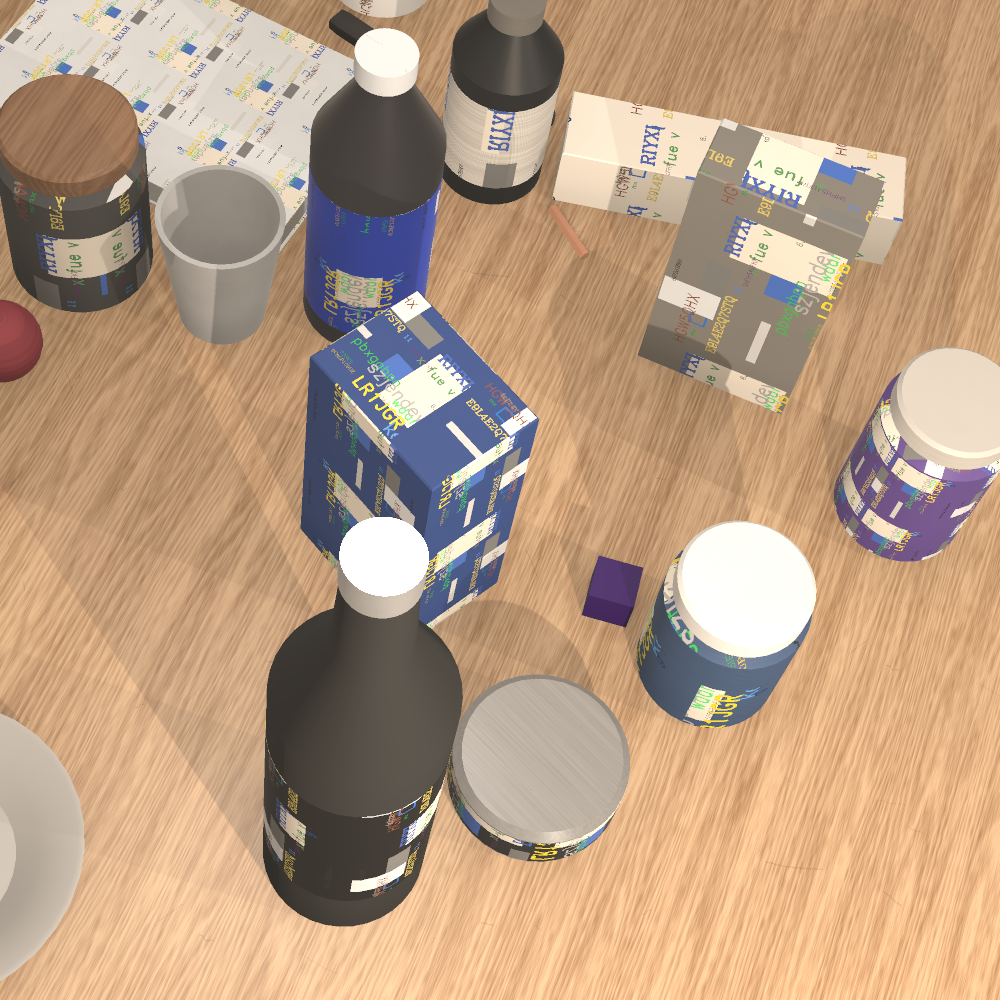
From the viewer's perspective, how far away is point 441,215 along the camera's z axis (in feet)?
3.553

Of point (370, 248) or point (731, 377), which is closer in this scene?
point (370, 248)

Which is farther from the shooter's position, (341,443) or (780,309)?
(780,309)

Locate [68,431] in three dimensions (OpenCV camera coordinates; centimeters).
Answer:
(-22.5, -3.6, 98.6)

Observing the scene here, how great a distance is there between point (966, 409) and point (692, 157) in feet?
0.791

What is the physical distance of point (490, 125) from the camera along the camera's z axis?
40.63 inches

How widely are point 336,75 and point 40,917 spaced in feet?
1.683

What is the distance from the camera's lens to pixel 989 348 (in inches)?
42.63

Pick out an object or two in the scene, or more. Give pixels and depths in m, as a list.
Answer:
- bottle (358, 736): 0.700 m

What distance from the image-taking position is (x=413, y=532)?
0.640m

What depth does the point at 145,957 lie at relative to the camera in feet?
2.820

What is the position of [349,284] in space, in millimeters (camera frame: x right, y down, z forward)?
(-78, -112, 980)

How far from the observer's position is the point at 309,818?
76.2 cm

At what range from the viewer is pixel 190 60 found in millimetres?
1091

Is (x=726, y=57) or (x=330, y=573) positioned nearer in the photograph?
(x=330, y=573)

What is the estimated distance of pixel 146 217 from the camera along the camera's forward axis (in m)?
0.993

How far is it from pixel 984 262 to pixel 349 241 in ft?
1.299

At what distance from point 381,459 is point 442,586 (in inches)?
4.09
